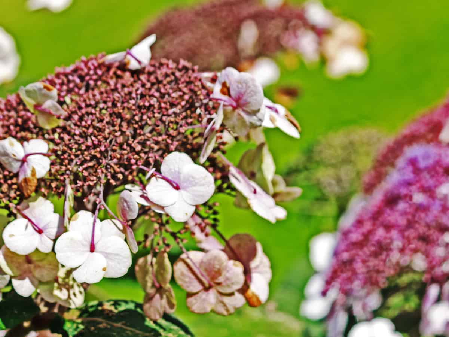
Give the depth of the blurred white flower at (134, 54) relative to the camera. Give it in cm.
about 43.9 centimeters

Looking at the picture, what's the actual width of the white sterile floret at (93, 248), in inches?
about 1.2 inches

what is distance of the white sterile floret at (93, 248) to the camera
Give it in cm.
about 38.5 centimeters

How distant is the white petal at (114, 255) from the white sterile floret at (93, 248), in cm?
about 0.9 centimeters

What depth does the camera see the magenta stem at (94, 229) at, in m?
about 0.384 meters

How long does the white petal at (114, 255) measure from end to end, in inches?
about 0.7 inches

